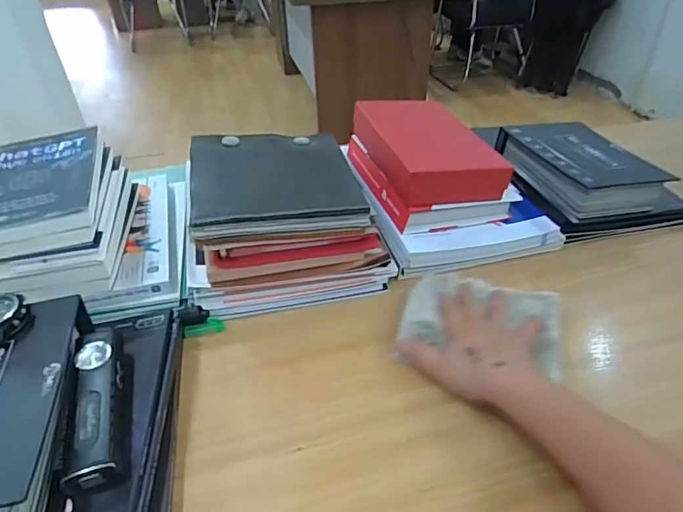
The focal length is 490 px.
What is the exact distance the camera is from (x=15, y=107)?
1.81m

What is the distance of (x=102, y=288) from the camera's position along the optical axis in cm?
50.5

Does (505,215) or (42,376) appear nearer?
(42,376)

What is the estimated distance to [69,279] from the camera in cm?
49.4

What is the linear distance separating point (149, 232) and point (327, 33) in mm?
1799

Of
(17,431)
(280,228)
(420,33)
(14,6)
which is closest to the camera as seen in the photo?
(17,431)

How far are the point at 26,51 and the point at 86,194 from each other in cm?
170.4

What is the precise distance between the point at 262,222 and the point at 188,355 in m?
0.16

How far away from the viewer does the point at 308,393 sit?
46.3 cm

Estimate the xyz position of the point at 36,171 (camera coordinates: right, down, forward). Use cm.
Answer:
(-32.5, -9.0, 53.0)

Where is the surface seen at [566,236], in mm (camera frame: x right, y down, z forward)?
(291, -25, 622)

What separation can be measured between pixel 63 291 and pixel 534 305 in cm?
49.2

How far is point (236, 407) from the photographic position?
0.46 meters

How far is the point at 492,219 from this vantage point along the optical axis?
0.62m

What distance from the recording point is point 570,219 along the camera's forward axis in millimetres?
611

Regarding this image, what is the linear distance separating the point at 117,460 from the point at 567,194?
56.0 cm

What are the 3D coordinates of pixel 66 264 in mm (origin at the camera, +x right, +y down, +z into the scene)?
(-269, 8, 485)

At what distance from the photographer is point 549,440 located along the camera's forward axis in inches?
14.61

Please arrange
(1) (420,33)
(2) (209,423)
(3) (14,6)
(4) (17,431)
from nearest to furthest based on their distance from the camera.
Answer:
(4) (17,431) → (2) (209,423) → (3) (14,6) → (1) (420,33)

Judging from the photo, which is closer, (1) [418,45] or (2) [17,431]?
(2) [17,431]

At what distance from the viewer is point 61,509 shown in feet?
1.12

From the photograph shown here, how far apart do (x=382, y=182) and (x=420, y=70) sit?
1815 millimetres

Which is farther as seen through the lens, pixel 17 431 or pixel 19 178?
pixel 19 178
